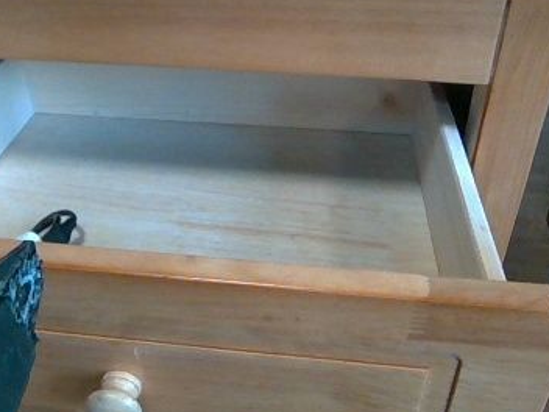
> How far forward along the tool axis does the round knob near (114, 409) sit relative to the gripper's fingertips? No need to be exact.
9 cm
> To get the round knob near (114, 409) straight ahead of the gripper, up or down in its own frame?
down
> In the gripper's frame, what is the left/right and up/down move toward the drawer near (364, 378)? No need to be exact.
5 cm right and 16 cm down
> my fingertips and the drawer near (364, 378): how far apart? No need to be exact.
19 cm
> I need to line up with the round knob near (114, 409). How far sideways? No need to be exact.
6 cm left
